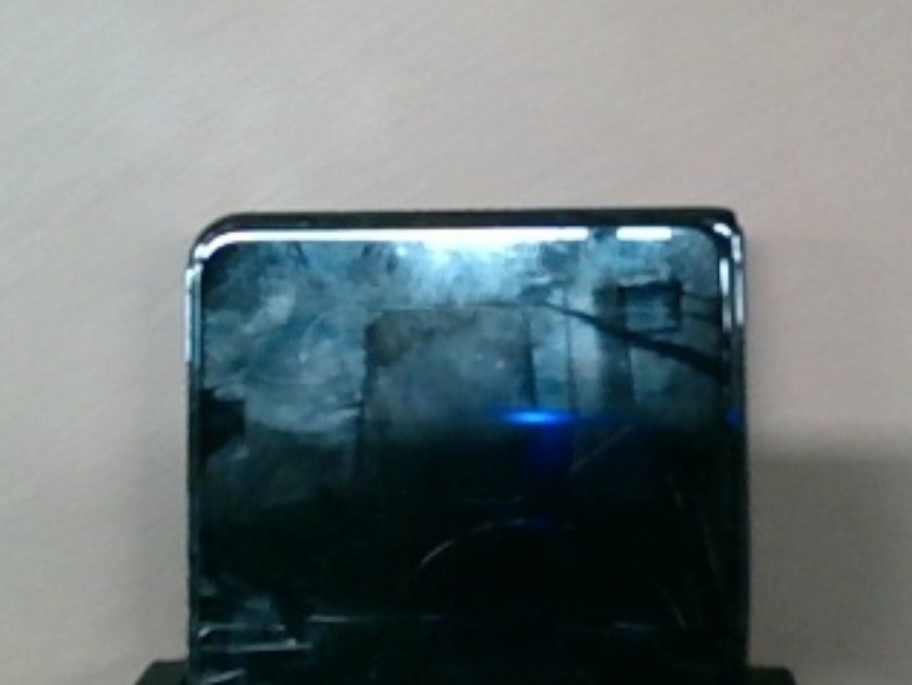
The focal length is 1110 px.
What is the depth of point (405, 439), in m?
0.141
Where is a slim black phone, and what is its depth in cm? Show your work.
Position in the image: (471, 488)
Endpoints: (189, 602), (745, 598)
Apparent size = sqrt((745 - 189)^2 + (602 - 598)^2) = 556 px
Real size: about 7.1 cm
Distance from the camera = focal length * real size / apparent size = 1110 * 7.1 / 556 = 14.2 cm
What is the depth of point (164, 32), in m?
0.157
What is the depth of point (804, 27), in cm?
16.0
